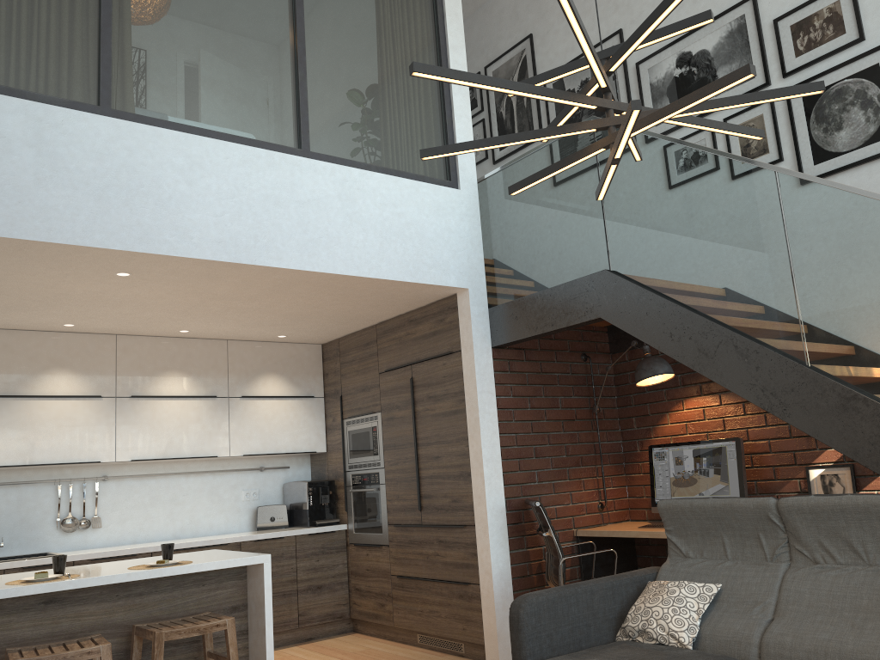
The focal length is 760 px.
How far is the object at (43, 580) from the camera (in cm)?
349.3
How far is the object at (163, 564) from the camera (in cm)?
374.7
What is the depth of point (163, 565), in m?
3.776
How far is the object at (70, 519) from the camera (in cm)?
559.1
